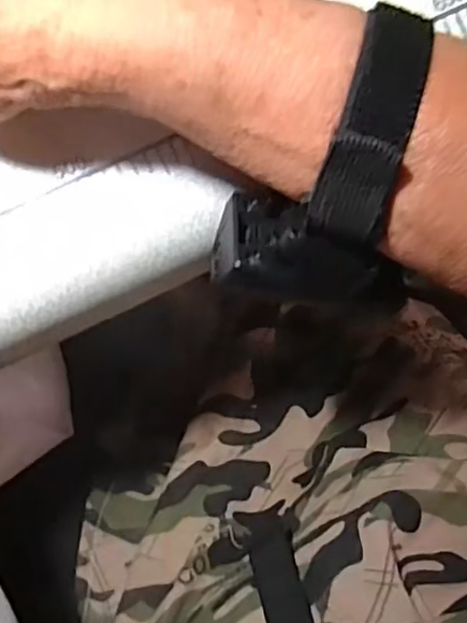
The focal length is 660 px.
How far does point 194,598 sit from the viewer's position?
14.02 inches

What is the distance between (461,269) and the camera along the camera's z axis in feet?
0.678

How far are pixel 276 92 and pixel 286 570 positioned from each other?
233 millimetres

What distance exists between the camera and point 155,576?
1.248 feet

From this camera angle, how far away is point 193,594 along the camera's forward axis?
357 mm

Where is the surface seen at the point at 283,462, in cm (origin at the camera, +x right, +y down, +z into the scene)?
(3.7, 10.5, 43.9)

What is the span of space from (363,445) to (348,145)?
0.865ft

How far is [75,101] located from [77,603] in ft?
1.024

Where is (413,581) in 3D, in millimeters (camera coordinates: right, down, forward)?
(91, 136, 304)

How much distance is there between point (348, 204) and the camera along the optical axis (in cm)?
19.4

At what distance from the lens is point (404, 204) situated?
19.5 cm

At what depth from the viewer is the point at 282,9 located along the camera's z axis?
19.3 cm

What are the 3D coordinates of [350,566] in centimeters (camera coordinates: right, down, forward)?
(6.0, 12.8, 31.0)

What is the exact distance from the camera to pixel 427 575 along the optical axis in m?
0.309

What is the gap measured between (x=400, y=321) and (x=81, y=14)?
1.081ft

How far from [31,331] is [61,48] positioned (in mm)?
103

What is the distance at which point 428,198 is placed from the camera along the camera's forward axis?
19.3 centimetres
